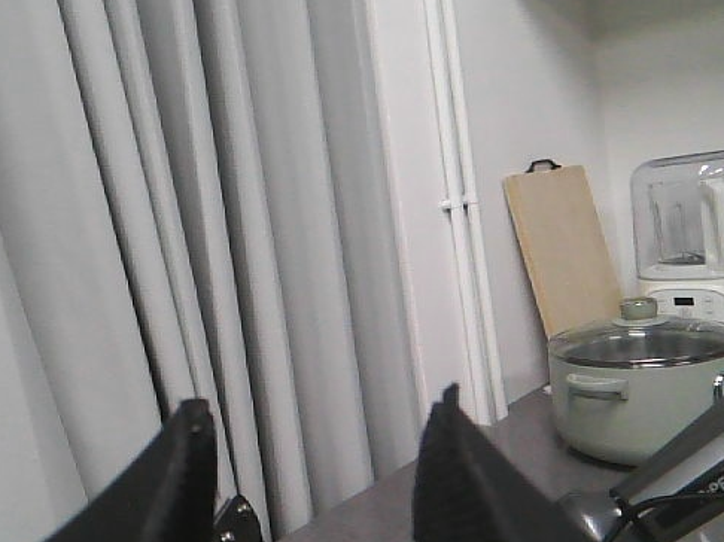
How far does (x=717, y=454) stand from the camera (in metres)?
0.37

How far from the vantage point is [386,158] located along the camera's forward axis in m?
1.02

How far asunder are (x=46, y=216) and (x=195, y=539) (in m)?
0.65

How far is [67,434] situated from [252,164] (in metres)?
0.35

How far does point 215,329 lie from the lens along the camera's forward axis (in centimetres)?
81.2

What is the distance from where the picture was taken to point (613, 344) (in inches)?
38.24

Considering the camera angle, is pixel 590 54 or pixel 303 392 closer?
pixel 303 392

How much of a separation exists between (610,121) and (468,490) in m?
1.56

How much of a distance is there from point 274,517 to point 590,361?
427 mm

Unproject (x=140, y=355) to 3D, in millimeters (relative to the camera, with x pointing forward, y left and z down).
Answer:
(740, 226, 86)

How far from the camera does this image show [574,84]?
1449mm

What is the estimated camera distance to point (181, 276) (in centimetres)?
77.2

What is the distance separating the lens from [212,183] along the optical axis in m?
0.80

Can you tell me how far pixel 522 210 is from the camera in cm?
124.9

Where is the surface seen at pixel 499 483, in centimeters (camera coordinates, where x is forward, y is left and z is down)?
(8.8, -1.6, 2.5)

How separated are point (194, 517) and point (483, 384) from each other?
1077 millimetres

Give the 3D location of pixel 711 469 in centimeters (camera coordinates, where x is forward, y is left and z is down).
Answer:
(36.7, -16.6, 9.5)

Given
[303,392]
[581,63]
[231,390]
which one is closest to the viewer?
[231,390]

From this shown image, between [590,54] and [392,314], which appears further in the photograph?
[590,54]

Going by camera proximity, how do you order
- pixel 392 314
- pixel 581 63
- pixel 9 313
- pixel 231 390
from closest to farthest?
pixel 9 313
pixel 231 390
pixel 392 314
pixel 581 63

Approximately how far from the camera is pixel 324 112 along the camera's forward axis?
0.94m

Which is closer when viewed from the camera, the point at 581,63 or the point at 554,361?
the point at 554,361

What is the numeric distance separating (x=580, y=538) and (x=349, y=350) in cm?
87.0
